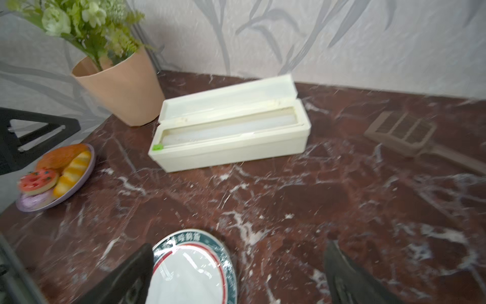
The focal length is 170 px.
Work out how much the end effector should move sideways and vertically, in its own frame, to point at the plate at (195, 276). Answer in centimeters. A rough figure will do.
Left: 7 cm; down: 21 cm.

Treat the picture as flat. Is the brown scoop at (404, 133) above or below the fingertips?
Above.

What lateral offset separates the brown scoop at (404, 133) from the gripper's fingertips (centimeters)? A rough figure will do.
Right: 33 cm.

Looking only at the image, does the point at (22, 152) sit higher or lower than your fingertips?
Higher.

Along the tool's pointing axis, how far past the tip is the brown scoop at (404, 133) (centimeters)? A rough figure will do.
26 cm.

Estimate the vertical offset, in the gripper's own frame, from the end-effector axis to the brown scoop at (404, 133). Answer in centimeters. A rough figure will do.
Down: 3 cm.

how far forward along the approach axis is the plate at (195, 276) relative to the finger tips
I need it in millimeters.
106 mm.

